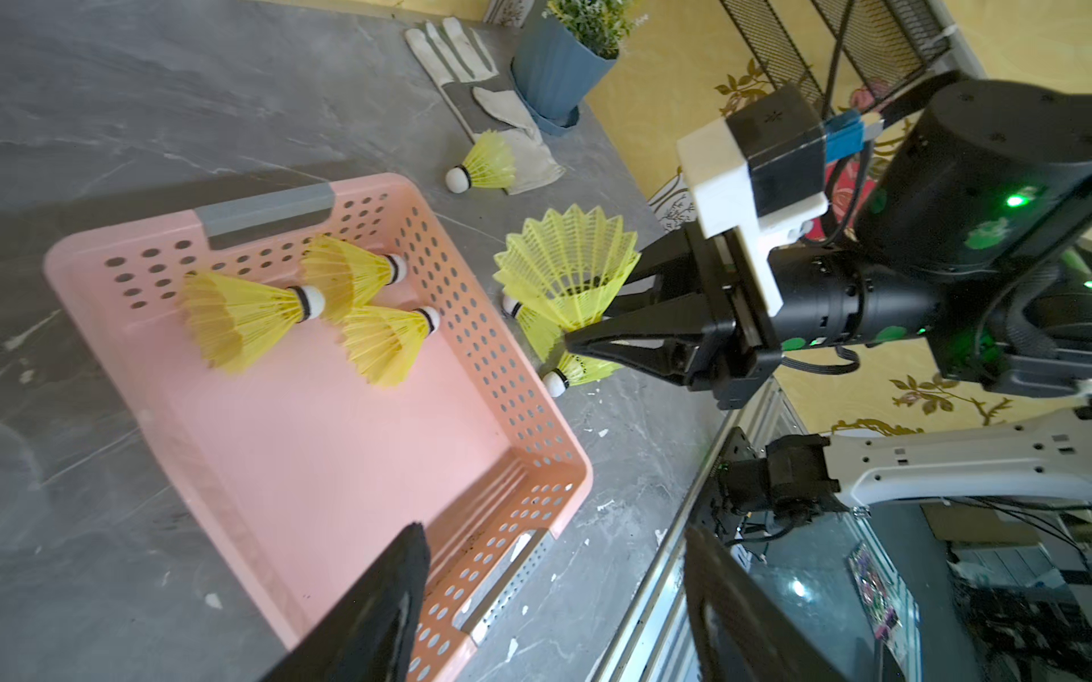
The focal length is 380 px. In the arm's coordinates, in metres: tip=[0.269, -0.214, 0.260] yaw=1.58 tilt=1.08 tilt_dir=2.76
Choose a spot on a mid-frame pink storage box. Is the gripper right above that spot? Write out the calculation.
Mid-frame pink storage box: pixel (305, 460)
Going straight down, the gripper lands at: (352, 546)
Error right in the picture ≈ -0.044 m
Error up in the picture ≈ 0.051 m
Picture right, in the arm's axes = (cos(yaw), sin(yaw)) = (cos(1.58), sin(1.58)) = (-0.009, 1.000)
Picture up, in the arm's axes = (-sin(yaw), cos(yaw)) = (-1.000, -0.009)
Move = error right × picture right + error up × picture up = -0.044 × (-0.009, 1.000) + 0.051 × (-1.000, -0.009) = (-0.051, -0.044) m
Goal = tip + move = (0.269, -0.214) + (-0.051, -0.044) = (0.218, -0.258) m
Distance to move = √((-0.051)² + (-0.044)²) = 0.067 m
Lined up (within 0.02 m)? 0.067 ≥ 0.02, so no
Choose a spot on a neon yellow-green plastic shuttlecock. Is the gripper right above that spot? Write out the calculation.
Neon yellow-green plastic shuttlecock: pixel (347, 271)
Going straight down, the gripper lands at: (352, 546)
Error right in the picture ≈ -0.051 m
Error up in the picture ≈ 0.174 m
Picture right, in the arm's axes = (cos(yaw), sin(yaw)) = (cos(1.58), sin(1.58)) = (-0.009, 1.000)
Picture up, in the arm's axes = (-sin(yaw), cos(yaw)) = (-1.000, -0.009)
Move = error right × picture right + error up × picture up = -0.051 × (-0.009, 1.000) + 0.174 × (-1.000, -0.009) = (-0.174, -0.053) m
Goal = tip + move = (0.269, -0.214) + (-0.174, -0.053) = (0.095, -0.267) m
Distance to move = √((-0.174)² + (-0.053)²) = 0.182 m
Lined up (within 0.02 m)? 0.182 ≥ 0.02, so no
